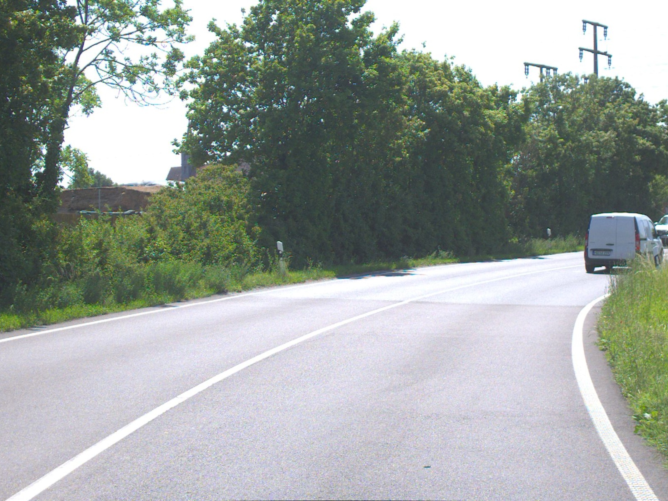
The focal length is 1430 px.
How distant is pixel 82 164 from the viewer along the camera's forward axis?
30876 millimetres

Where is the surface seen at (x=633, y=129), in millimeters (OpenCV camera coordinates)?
(15305, -6138, 72990)

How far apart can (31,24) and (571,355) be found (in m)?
9.79

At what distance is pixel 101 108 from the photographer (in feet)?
101

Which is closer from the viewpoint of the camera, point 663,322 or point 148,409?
point 148,409

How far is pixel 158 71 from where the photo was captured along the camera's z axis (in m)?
30.6

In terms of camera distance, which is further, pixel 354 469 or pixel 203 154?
pixel 203 154

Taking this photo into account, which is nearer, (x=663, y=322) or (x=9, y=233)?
(x=663, y=322)

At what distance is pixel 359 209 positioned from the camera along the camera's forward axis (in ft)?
148

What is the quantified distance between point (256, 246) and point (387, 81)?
27.0 ft

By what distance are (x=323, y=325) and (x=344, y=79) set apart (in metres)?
20.7

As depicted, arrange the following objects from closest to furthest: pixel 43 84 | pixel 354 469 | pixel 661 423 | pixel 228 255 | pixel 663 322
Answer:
pixel 354 469 → pixel 661 423 → pixel 663 322 → pixel 43 84 → pixel 228 255

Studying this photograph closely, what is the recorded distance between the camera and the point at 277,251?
38.0 meters

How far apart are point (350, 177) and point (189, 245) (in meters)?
12.5

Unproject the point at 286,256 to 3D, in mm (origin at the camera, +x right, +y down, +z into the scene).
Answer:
(-1266, 168, 38255)

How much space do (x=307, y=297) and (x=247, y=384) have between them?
15.0 meters

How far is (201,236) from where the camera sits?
33900 millimetres

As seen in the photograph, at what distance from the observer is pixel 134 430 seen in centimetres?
1039

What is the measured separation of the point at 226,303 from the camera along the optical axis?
26.0 metres

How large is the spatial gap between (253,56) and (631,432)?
32339 mm

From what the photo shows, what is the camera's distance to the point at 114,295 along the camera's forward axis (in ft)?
80.0

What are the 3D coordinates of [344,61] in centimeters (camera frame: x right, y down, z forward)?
(30, -530, 4040)

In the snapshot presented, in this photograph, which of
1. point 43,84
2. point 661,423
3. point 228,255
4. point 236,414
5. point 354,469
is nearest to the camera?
point 354,469
